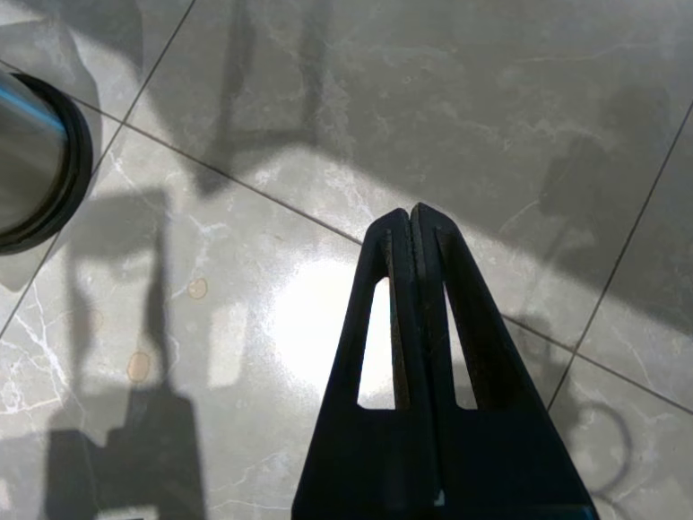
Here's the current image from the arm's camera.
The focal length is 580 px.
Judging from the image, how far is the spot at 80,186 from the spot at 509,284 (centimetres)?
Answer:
51.1 cm
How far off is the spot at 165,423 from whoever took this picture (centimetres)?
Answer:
65.2 cm
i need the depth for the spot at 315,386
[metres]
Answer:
0.639 m
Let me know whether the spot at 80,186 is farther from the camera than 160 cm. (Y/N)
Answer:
N
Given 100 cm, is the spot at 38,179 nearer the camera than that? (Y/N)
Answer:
Y
